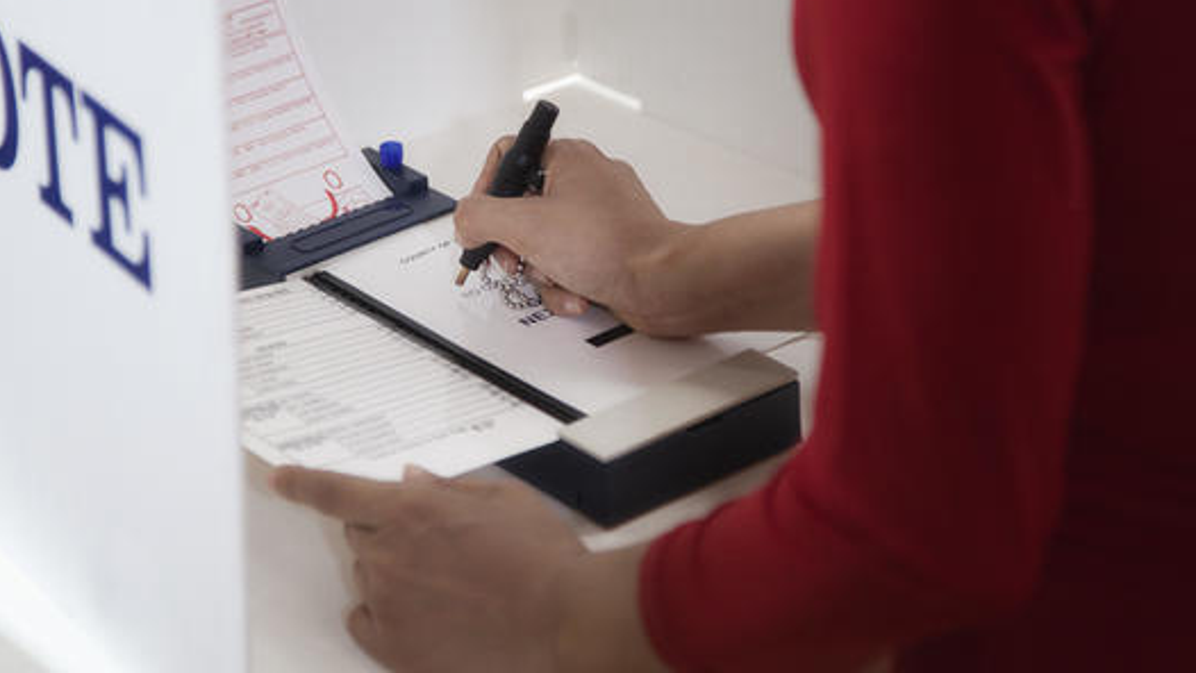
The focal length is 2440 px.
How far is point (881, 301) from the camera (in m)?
0.855
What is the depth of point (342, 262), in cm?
133.8
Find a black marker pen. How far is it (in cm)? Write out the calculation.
Position in the image: (515, 173)
Opposite edges: (460, 285), (551, 103)
Span in the image = √((551 − 460)² + (285 − 103)²) = 203 px
Actual span ≈ 11.0 cm
Depth = focal length × actual span / span in the image = 2440 × 11.0 / 203 = 132.2 cm
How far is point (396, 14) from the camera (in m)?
1.537
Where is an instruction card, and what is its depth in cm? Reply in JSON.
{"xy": [278, 107], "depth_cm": 137.8}
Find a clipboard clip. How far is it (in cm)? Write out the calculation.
Position in the image: (344, 226)
Opposite edges: (242, 271), (430, 187)
Span in the image = √((430 − 242)² + (271 − 187)²) = 206 px
Actual span ≈ 11.6 cm
Depth = focal length × actual span / span in the image = 2440 × 11.6 / 206 = 137.4 cm
